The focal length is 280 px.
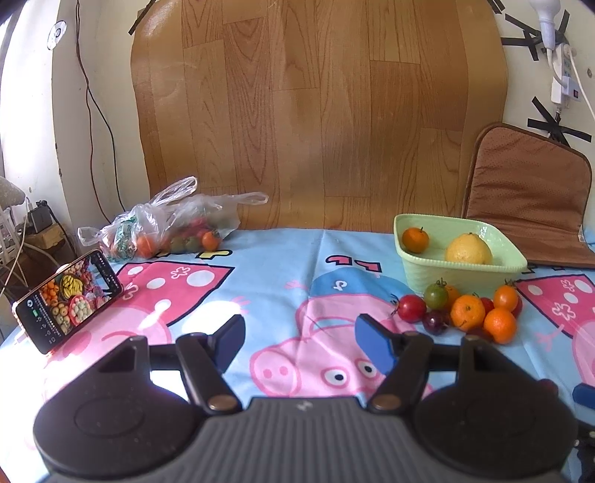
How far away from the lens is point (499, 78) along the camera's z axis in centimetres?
32.5

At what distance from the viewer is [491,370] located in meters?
0.07

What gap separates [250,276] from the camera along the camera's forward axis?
35.5cm

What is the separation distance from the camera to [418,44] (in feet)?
1.12

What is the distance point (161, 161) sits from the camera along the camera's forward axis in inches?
21.10

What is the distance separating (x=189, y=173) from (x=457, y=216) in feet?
1.86

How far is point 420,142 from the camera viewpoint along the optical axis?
1.445 feet

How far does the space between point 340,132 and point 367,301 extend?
30.9 centimetres

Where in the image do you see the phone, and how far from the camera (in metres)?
(69, 301), 0.248 metres

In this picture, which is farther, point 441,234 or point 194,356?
point 441,234

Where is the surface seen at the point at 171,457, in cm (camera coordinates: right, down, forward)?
(-2.6, 3.9, 3.8)

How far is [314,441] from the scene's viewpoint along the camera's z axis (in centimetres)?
4.6

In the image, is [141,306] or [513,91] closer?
[141,306]

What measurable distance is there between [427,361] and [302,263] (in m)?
0.31

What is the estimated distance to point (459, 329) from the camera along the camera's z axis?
9.58 inches

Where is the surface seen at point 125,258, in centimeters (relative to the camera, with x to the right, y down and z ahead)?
(-30.1, 0.5, 39.6)

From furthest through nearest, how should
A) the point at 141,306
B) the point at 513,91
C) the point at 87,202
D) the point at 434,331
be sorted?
the point at 87,202, the point at 513,91, the point at 141,306, the point at 434,331

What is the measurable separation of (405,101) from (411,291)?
321 millimetres
